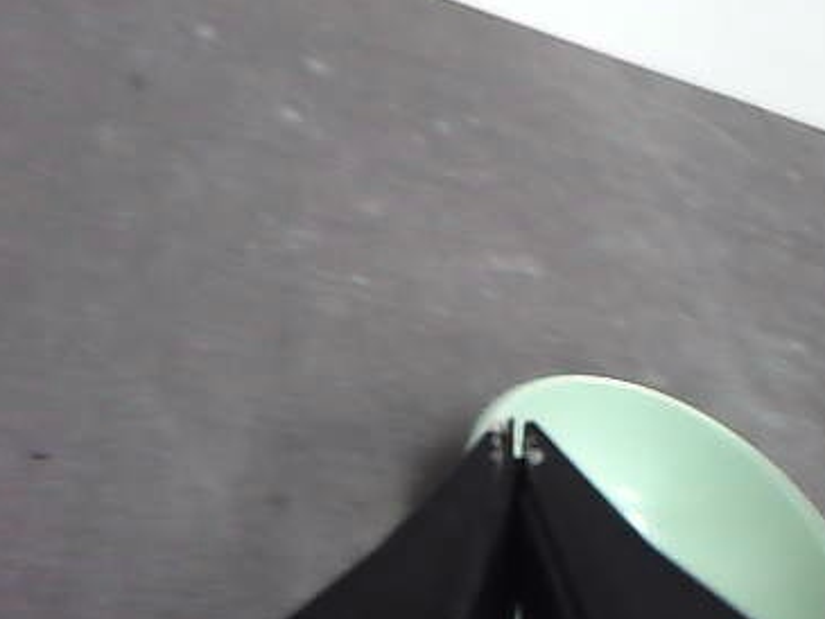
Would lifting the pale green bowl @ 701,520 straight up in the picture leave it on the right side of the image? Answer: yes
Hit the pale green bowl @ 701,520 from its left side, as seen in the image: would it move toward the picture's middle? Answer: no
